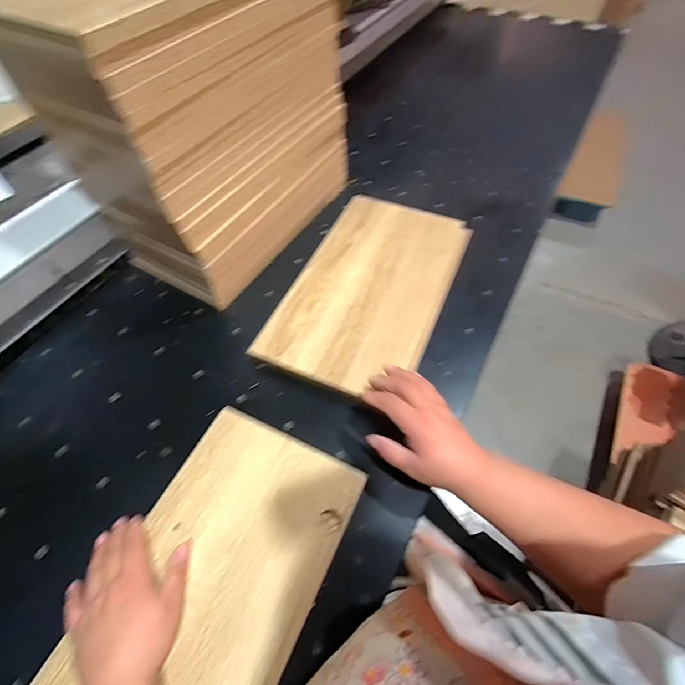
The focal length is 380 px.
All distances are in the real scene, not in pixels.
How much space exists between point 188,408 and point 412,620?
1.219 ft

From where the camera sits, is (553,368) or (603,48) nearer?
(603,48)

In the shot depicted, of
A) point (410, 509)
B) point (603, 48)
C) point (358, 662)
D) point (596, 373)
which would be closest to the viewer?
point (358, 662)

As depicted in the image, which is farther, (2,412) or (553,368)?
(553,368)

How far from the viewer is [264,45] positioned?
1.512 ft

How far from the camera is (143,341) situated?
0.552m

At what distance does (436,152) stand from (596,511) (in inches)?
28.23

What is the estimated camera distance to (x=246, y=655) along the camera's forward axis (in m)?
0.344

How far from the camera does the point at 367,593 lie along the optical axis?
38.2 cm

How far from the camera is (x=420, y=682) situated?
7.79 inches

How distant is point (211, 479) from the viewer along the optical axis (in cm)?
42.8

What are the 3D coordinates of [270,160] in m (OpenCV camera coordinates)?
(-0.105, -0.264, 0.546)

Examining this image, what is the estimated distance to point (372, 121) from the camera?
2.834 feet

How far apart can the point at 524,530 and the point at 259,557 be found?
0.257m

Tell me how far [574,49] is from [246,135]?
1.289 m

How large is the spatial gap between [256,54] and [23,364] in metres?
0.526

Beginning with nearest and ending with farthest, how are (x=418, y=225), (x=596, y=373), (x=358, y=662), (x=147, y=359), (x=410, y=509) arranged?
(x=358, y=662)
(x=410, y=509)
(x=147, y=359)
(x=418, y=225)
(x=596, y=373)

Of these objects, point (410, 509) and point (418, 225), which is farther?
point (418, 225)

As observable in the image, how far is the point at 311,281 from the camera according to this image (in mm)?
559

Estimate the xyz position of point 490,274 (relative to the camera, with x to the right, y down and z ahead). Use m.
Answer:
(0.238, -0.110, 0.601)

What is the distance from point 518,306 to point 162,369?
4.668 feet

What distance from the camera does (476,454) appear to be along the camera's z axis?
36.3 cm

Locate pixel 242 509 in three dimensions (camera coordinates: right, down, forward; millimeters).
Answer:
(-108, 181, 407)
